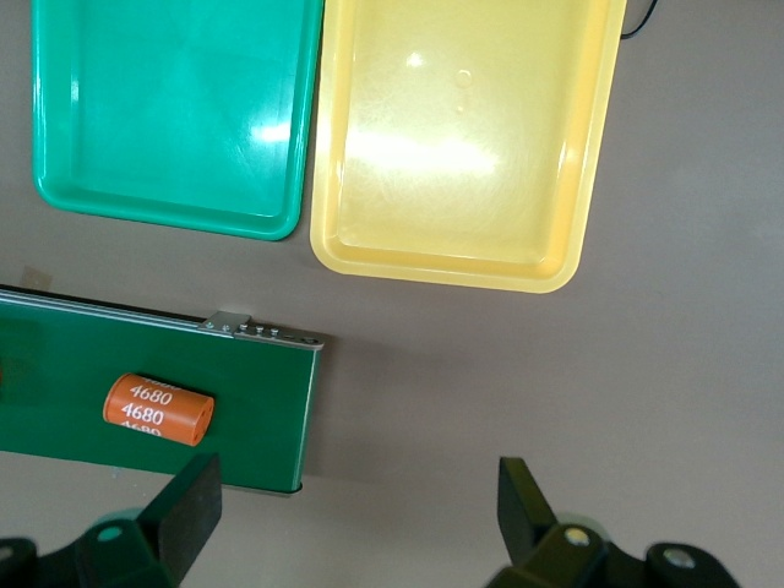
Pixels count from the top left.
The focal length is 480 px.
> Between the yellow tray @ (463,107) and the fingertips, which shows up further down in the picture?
the fingertips
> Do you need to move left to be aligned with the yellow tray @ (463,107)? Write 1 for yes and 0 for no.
0
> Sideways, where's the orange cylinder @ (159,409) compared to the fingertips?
left: 20 cm
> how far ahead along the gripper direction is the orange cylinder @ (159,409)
around 25 cm
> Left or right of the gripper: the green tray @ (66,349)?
left
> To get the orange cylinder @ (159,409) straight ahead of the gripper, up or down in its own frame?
down
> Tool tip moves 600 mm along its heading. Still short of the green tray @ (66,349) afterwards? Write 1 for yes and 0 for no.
0
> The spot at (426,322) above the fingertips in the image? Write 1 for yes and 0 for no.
1
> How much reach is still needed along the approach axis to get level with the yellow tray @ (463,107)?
around 32 cm
